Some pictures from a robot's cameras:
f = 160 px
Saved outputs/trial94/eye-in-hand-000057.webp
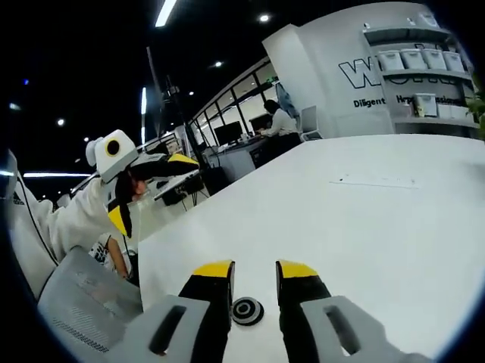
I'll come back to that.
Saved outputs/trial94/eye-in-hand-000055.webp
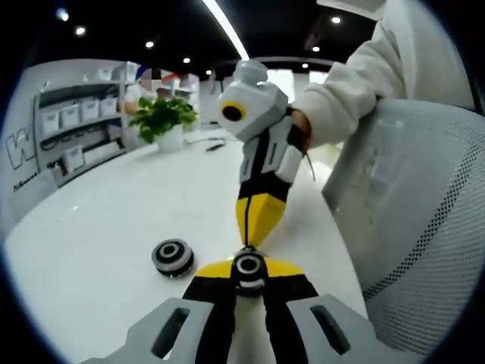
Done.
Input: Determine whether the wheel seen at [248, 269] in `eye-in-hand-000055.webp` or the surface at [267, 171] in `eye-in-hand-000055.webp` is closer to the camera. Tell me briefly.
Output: The wheel seen at [248, 269] in `eye-in-hand-000055.webp`, I think.
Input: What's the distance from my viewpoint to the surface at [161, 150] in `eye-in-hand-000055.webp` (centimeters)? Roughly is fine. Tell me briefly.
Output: Somewhere near 73 centimeters.
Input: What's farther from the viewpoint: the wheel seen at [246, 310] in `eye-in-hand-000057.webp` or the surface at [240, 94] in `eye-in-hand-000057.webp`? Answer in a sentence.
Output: The surface at [240, 94] in `eye-in-hand-000057.webp` is further away.
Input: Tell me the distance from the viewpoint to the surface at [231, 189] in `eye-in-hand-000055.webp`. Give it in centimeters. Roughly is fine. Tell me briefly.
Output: Estimated at 30 centimeters.
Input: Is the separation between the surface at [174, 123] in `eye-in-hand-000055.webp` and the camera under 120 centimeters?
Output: Yes.
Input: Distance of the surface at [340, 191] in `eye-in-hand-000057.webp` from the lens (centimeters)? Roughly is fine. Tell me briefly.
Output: Looks like 37 centimeters.
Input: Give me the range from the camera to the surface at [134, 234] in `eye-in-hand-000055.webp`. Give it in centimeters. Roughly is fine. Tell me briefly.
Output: Somewhere near 18 centimeters.
